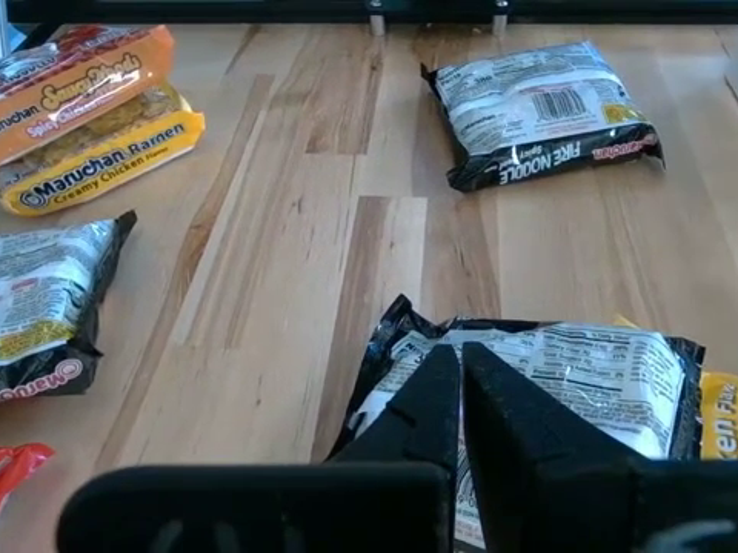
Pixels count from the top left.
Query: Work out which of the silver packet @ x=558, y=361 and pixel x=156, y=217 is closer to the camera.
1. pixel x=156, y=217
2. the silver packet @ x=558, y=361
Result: 2
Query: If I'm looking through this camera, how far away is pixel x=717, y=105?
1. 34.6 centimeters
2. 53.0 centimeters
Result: 1
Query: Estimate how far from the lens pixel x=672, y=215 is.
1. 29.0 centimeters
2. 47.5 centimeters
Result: 1
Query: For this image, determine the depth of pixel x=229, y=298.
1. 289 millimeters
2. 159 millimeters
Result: 1
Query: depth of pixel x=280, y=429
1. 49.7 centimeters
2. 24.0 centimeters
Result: 2
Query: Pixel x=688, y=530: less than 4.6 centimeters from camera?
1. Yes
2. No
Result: 1
